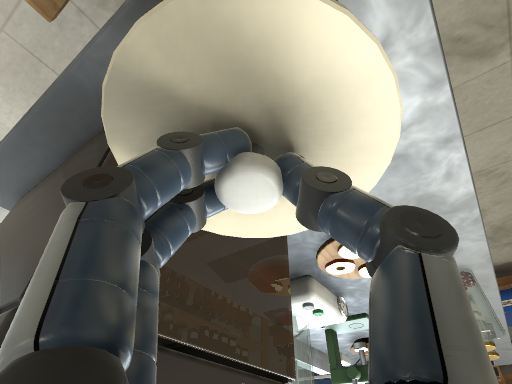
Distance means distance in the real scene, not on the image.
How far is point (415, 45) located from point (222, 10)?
27.8 cm

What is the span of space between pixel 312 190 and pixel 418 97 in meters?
0.307

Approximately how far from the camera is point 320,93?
0.110 metres

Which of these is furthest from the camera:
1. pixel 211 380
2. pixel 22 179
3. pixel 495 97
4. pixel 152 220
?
pixel 495 97

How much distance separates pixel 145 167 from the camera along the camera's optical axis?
3.31 inches

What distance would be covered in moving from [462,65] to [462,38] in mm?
113

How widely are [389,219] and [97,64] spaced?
343mm

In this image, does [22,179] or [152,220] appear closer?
[152,220]

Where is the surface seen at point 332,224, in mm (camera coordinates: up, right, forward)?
(-11, 26, 95)

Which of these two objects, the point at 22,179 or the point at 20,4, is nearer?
the point at 22,179

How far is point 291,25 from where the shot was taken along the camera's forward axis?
94 millimetres

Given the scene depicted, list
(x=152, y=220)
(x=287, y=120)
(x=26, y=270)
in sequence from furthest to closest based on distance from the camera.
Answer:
(x=26, y=270), (x=287, y=120), (x=152, y=220)

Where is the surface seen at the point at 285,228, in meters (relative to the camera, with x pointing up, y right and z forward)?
(-0.022, 0.018, 0.170)

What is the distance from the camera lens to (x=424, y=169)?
1.355 feet

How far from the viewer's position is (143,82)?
0.109m

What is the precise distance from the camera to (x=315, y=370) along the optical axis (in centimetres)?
110.4

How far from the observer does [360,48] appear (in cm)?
9.8

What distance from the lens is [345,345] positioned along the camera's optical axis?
1.090m

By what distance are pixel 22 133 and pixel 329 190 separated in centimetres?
44.7

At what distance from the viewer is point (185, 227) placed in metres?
0.106

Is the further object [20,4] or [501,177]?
[501,177]

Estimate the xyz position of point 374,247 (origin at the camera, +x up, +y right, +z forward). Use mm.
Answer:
(-17, 36, 85)

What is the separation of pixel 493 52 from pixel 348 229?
143.9 cm
